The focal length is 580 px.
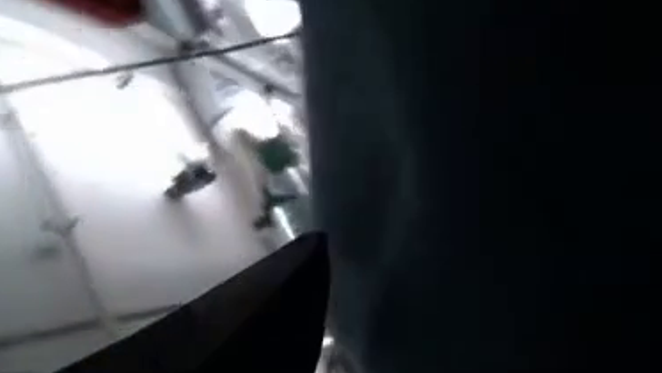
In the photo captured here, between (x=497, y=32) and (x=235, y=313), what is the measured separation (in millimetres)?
52

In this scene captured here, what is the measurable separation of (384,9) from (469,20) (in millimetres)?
15

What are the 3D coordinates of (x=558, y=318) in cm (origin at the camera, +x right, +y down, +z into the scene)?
(3.6, 2.1, 8.7)

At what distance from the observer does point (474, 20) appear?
0.081 meters

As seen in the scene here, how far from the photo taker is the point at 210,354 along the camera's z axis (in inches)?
2.53

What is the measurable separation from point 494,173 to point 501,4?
0.025m

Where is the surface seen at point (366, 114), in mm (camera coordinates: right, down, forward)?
(6, -12, 99)

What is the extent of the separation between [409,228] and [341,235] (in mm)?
18

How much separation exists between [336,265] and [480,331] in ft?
0.101

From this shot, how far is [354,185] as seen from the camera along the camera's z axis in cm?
10.4

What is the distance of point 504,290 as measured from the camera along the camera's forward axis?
89mm

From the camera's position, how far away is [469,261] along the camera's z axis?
9.0cm

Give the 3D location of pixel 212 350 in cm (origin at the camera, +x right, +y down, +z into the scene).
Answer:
(-1.2, 1.7, 6.5)

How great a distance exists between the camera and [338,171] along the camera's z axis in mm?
108

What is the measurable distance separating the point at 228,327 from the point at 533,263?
0.046 metres

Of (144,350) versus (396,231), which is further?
(396,231)

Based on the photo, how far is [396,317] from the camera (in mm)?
100

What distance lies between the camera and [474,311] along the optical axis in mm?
92

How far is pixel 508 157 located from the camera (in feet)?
0.273

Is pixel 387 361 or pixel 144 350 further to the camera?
pixel 387 361
